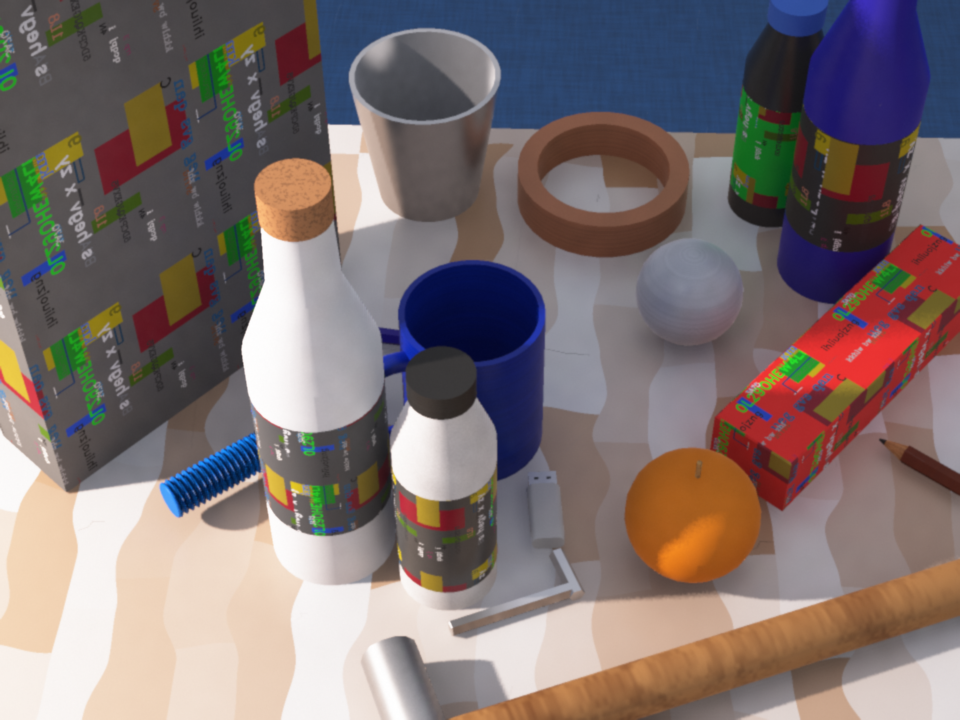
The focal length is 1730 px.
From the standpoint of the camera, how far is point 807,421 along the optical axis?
84.5 cm

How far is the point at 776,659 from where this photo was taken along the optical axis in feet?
2.54

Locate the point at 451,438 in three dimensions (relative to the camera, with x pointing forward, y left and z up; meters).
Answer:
(0.735, 0.012, -0.033)

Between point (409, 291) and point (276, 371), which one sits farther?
point (409, 291)

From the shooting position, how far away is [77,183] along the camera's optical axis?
0.76m

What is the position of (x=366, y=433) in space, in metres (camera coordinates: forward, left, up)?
(0.758, 0.050, -0.032)

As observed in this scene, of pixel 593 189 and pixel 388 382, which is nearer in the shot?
pixel 388 382

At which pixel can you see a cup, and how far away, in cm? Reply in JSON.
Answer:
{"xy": [426, 89], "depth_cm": 100.3}

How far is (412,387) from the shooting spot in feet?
2.37

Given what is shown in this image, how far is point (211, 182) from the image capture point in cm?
82.3

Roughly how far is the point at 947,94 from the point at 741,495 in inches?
56.47

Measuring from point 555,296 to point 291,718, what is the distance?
0.29 metres

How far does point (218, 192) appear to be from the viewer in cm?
83.1

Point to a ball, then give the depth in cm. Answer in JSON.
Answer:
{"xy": [689, 291], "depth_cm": 88.9}

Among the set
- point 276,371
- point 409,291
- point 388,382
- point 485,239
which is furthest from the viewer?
point 485,239

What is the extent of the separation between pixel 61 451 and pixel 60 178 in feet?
0.52

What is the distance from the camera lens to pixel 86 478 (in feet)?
2.86

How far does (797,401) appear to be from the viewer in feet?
2.80

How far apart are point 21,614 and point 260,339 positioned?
20.4 cm
